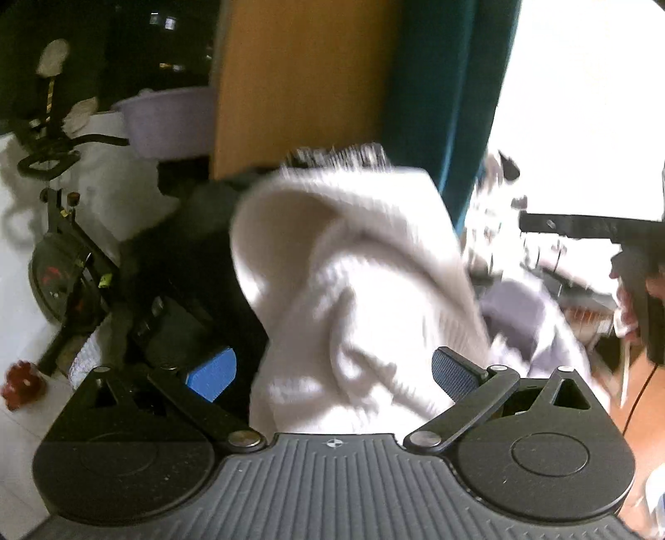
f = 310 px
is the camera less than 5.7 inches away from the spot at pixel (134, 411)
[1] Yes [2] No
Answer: 1
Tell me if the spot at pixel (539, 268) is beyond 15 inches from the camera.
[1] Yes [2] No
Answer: 1
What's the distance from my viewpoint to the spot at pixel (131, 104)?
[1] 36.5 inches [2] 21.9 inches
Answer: 2
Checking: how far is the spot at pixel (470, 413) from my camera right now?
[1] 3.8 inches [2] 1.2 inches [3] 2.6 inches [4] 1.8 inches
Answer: 3
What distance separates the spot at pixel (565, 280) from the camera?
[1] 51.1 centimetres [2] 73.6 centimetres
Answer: 2
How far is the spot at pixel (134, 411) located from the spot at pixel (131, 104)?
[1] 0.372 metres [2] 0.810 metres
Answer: 2
